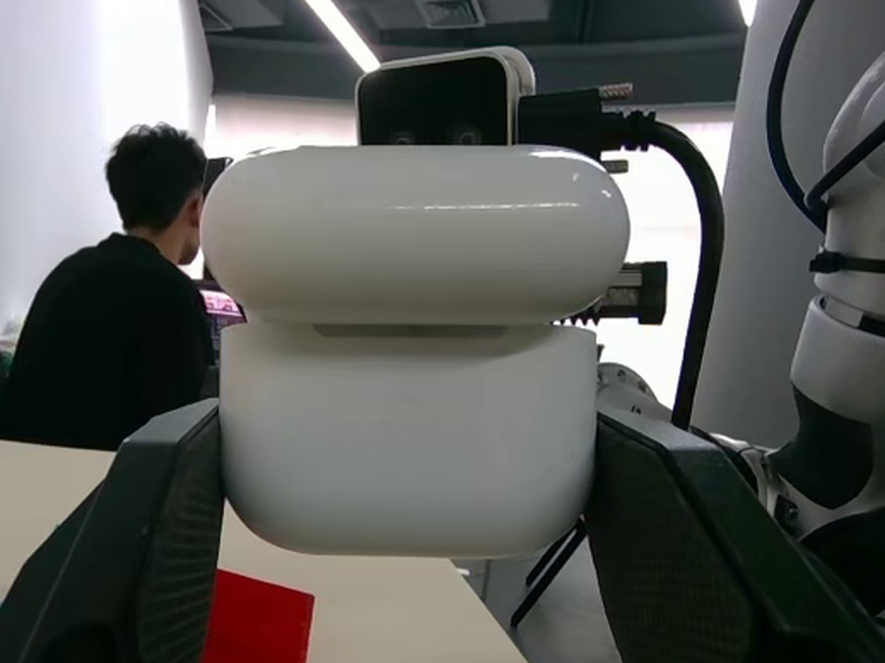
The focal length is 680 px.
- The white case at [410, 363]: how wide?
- My estimate is 49 millimetres.
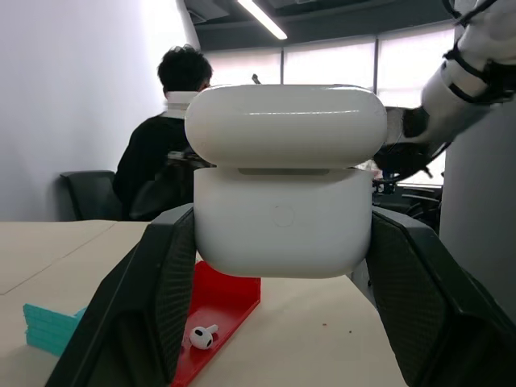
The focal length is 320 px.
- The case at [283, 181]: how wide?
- My estimate is 50 millimetres.
